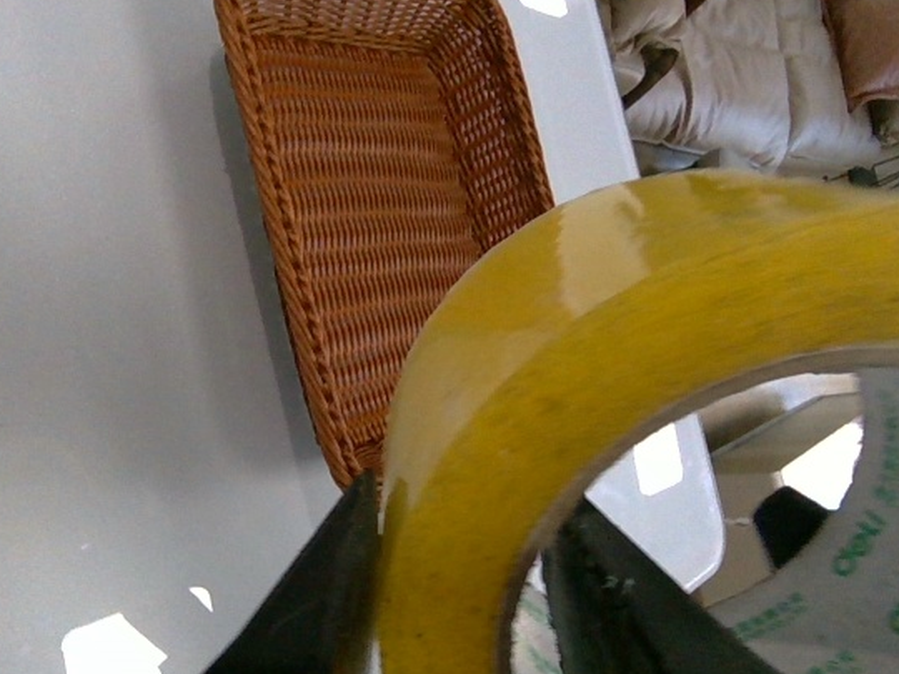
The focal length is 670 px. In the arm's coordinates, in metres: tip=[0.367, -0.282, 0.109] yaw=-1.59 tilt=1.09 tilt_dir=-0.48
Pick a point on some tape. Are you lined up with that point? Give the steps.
Tape: pixel (568, 446)
Where the gripper would land if lowered straight down: (3, 577)
Offset right in the picture ≈ -0.014 m, ignoring height (the point only appears right of the landing spot because of the viewpoint)
Offset up in the picture ≈ -0.001 m
Picture right, in the arm's axes = (cos(yaw), sin(yaw)) = (cos(-1.59), sin(-1.59)) = (-0.019, -1.000)
Picture up, in the arm's axes = (-sin(yaw), cos(yaw)) = (1.000, -0.019)
Move = offset right · picture right + offset up · picture up = -0.014 · (-0.019, -1.000) + (-0.001) · (1.000, -0.019) = (-0.001, 0.014) m
Goal = tip + move = (0.367, -0.282) + (-0.001, 0.014) = (0.366, -0.268) m
Distance to move = √((-0.001)² + 0.014²) = 0.014 m
Lined up (within 0.02 m)? 0.014 < 0.02, so yes
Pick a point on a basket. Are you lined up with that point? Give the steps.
Basket: pixel (387, 180)
Where the gripper would land if lowered straight down: (3, 577)
Offset right in the picture ≈ 0.171 m
Offset up in the picture ≈ 0.274 m
Picture right, in the arm's axes = (cos(yaw), sin(yaw)) = (cos(-1.59), sin(-1.59)) = (-0.019, -1.000)
Picture up, in the arm's axes = (-sin(yaw), cos(yaw)) = (1.000, -0.019)
Move = offset right · picture right + offset up · picture up = 0.171 · (-0.019, -1.000) + 0.274 · (1.000, -0.019) = (0.271, -0.176) m
Goal = tip + move = (0.367, -0.282) + (0.271, -0.176) = (0.638, -0.458) m
Distance to move = √(0.271² + (-0.176)²) = 0.323 m
Lined up (within 0.02 m)? 0.323 ≥ 0.02, so no
